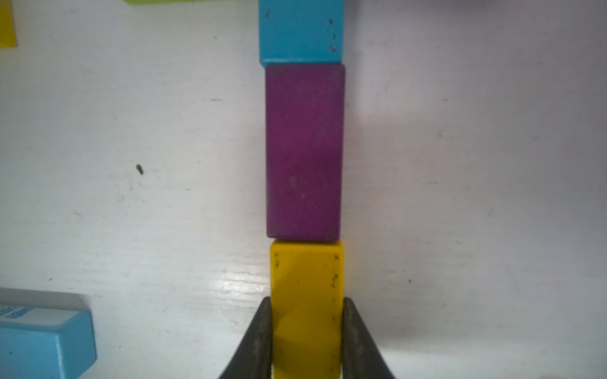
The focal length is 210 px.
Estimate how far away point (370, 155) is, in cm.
8.9
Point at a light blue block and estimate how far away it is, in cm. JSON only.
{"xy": [301, 30], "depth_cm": 7.2}
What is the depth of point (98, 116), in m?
0.095
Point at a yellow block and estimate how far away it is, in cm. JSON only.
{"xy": [307, 278], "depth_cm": 8.1}
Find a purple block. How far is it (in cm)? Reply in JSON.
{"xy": [304, 150], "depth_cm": 7.6}
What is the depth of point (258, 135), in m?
0.091
